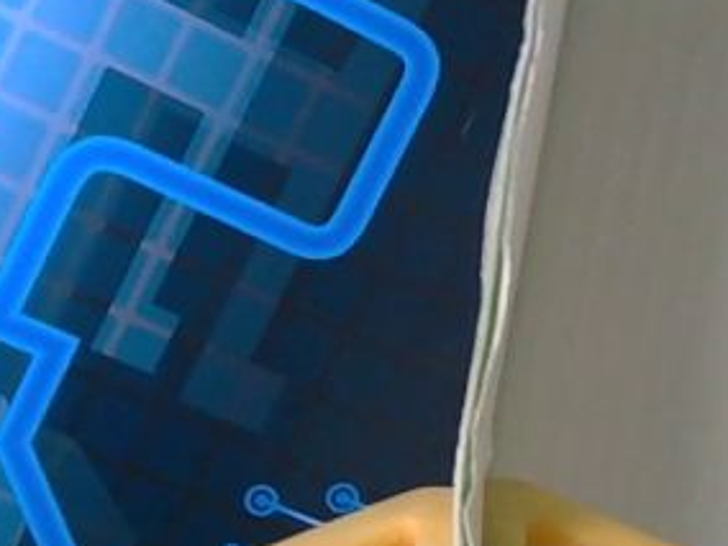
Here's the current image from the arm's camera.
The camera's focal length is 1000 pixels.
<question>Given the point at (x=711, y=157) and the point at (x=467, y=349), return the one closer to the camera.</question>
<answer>the point at (x=711, y=157)</answer>
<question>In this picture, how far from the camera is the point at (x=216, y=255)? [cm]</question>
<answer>around 52.1 centimeters</answer>
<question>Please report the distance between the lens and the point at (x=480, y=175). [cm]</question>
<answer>around 51.7 centimeters</answer>
